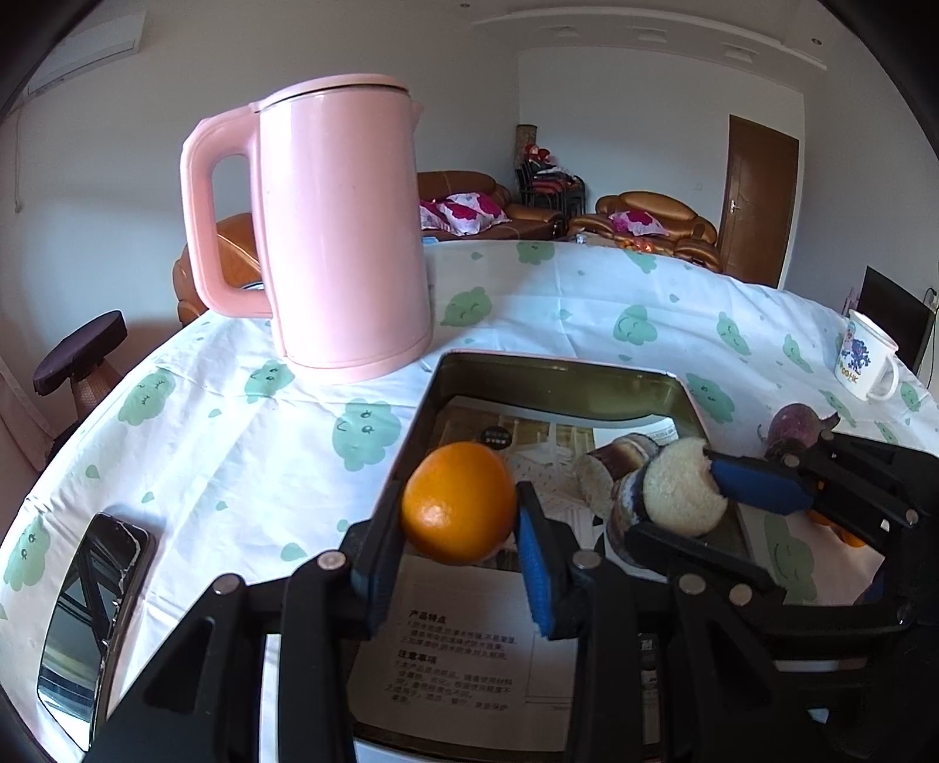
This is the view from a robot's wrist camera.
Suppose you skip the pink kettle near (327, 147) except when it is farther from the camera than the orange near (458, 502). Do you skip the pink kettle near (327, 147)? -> No.
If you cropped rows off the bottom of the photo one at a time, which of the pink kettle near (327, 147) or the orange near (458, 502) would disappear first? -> The orange.
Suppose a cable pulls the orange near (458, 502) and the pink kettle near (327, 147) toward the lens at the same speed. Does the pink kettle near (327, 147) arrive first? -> No.
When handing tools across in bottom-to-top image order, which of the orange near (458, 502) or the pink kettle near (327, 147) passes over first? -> The orange.
